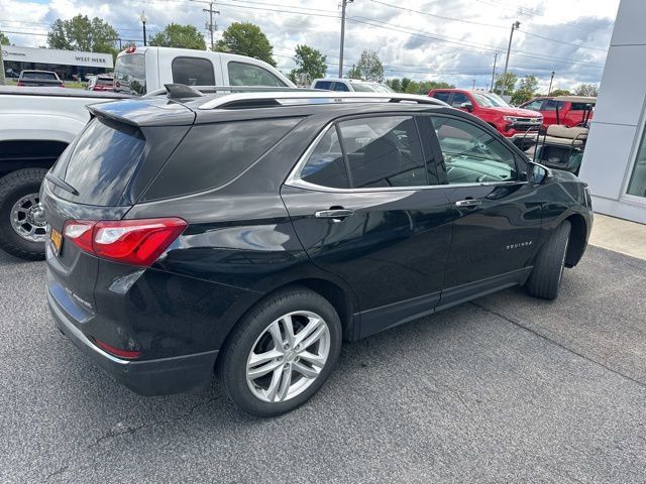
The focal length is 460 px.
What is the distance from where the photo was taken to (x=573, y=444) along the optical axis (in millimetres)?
2453

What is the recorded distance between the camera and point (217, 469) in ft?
7.22

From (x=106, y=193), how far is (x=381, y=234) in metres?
1.47

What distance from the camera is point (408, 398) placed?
277cm

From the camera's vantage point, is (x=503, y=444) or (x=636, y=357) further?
(x=636, y=357)

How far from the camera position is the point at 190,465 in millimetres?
2217

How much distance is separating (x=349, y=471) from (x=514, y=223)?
2259 mm

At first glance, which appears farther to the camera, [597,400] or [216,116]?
[597,400]

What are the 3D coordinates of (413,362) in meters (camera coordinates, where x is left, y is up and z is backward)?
(-0.62, -0.83, -3.16)

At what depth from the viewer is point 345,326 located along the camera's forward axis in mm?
2803

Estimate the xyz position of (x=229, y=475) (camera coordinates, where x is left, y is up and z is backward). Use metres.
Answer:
(0.44, -1.11, -2.17)

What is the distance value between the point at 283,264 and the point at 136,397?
1.26 meters

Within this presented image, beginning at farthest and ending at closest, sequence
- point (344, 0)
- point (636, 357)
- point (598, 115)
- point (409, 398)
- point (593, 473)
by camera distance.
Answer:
point (344, 0)
point (598, 115)
point (636, 357)
point (409, 398)
point (593, 473)

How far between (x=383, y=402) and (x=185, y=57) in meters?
5.77

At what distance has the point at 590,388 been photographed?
294cm

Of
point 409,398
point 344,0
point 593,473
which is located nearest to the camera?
point 593,473

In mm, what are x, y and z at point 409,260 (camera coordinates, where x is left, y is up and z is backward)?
(-543, -118, -2881)

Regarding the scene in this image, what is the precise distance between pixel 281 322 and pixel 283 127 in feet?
3.41

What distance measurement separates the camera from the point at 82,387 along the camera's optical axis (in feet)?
8.92

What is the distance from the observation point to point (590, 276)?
16.0 ft

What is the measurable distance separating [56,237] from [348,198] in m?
1.58

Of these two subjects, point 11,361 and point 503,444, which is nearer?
point 503,444

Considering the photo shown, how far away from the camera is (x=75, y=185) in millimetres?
2369
